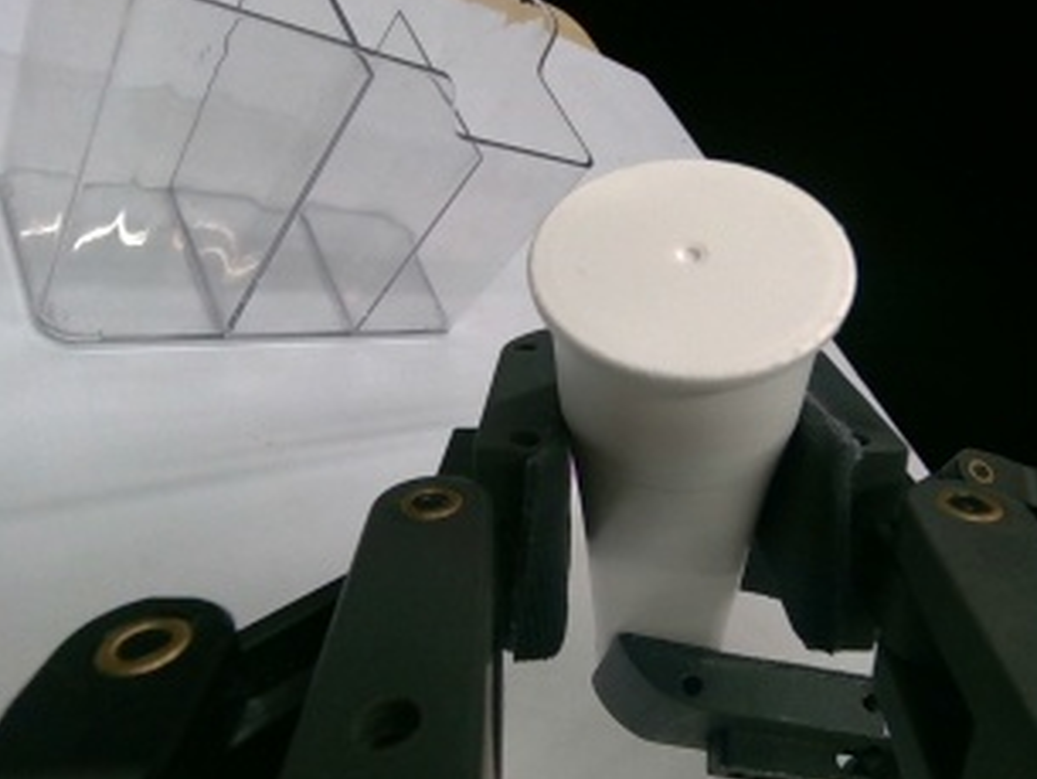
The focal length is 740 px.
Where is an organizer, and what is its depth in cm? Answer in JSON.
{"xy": [297, 151], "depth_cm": 16.1}
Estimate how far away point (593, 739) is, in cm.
21.3
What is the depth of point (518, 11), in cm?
22.9
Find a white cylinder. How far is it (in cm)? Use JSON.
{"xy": [691, 260], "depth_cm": 7.6}
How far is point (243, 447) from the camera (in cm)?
19.3
